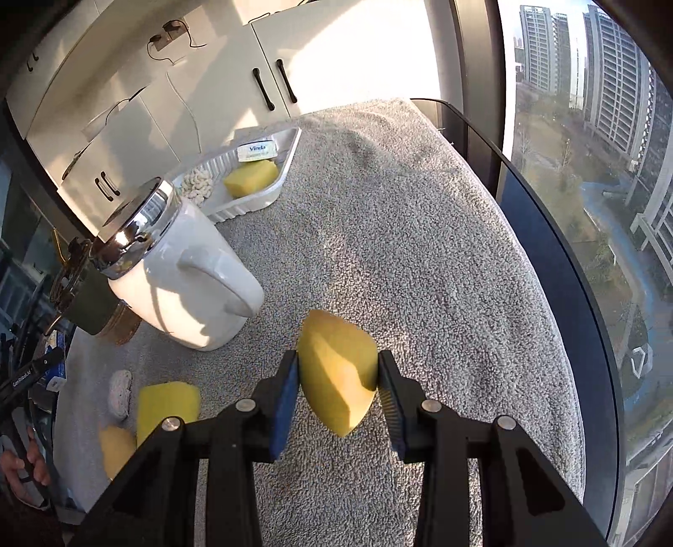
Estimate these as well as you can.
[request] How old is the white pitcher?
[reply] Can't tell from the photo.
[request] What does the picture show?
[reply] A gripper holding a yellow object over a grey cloth-covered surface, with a white pitcher and a white tray nearby and a window on the right.
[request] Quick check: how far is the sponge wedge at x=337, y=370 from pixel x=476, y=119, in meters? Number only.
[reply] 0.679
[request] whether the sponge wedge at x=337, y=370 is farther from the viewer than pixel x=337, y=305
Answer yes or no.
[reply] no
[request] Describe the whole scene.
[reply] A two-jawed gripper holds a yellow object above a surface covered with a grey, towel-like cloth. To the left are a white pitcher with a shiny metallic lid, some yellow items and a white tray with things in it. White cabinets with dark handles stand behind, and tall buildings are visible through the window on the right.
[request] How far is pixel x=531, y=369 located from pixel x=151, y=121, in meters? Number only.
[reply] 0.948
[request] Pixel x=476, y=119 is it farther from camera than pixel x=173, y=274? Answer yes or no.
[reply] yes
